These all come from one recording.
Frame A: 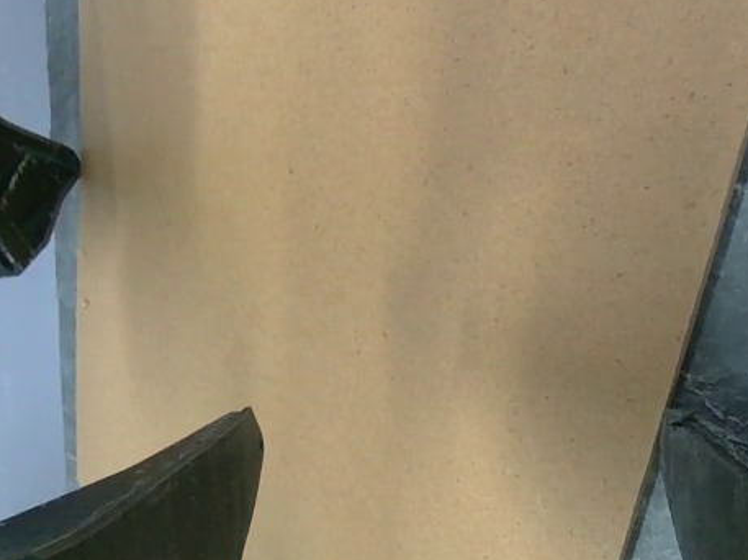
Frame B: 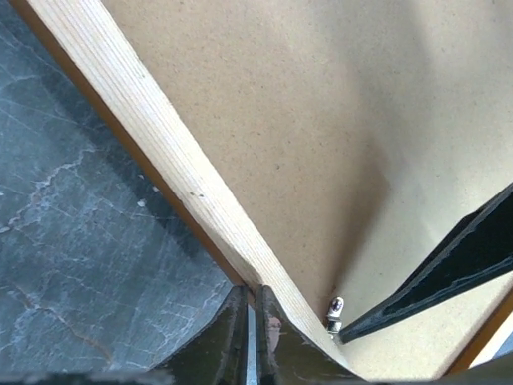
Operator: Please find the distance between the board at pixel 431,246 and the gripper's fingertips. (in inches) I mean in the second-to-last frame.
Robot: ~2.4 in.
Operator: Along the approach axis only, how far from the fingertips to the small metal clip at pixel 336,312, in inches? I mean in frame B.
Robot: ~0.5 in.
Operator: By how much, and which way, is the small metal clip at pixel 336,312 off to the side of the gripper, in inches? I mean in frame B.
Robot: Right 1.4 in.
